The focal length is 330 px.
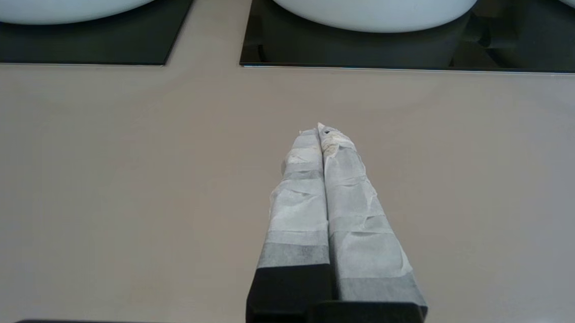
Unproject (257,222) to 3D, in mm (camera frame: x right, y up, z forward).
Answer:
(-22, -45, 242)

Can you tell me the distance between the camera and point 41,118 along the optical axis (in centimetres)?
31.0

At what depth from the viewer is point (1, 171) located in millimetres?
274

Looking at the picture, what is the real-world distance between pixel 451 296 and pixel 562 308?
6.8cm

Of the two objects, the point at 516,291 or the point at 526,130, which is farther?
the point at 526,130

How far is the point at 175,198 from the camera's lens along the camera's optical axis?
0.839ft

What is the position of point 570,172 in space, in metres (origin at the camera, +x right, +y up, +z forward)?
(0.235, -0.009, 0.263)

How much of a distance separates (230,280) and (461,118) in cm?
24.8

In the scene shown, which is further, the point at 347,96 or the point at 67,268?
the point at 347,96

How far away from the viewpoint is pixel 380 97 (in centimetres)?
32.0

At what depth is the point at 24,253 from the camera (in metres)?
0.231

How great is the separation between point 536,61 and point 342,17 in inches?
8.63

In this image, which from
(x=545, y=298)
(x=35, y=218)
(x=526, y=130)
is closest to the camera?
(x=545, y=298)

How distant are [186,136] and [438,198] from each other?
0.219 m

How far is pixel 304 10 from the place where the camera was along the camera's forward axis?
38.3cm

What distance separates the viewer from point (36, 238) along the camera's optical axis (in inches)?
9.35

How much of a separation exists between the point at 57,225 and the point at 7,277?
40 millimetres

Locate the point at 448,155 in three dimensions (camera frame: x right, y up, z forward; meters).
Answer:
(0.138, 0.005, 0.277)

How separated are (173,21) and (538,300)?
17.88 inches

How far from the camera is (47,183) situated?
0.874ft

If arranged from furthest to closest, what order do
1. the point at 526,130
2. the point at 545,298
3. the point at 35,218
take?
1. the point at 526,130
2. the point at 35,218
3. the point at 545,298

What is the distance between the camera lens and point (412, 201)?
0.251 metres

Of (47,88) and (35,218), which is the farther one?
(47,88)
